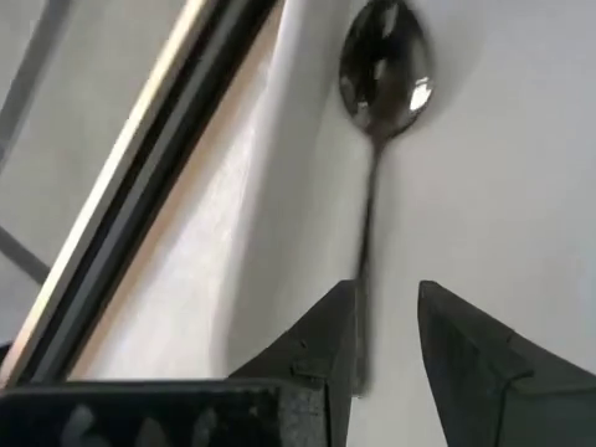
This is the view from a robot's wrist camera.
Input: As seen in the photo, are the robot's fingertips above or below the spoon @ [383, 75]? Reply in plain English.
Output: In the photo, the robot's fingertips are below the spoon @ [383, 75].
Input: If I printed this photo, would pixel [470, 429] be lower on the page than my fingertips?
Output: Yes.
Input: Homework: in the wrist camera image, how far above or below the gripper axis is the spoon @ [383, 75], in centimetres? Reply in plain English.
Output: In the gripper's frame, the spoon @ [383, 75]'s up/down displacement from the approach line is 5.8 cm up.
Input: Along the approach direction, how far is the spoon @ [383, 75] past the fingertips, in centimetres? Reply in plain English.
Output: The forward distance from the fingertips along the gripper's pointing direction to the spoon @ [383, 75] is 9.6 cm.
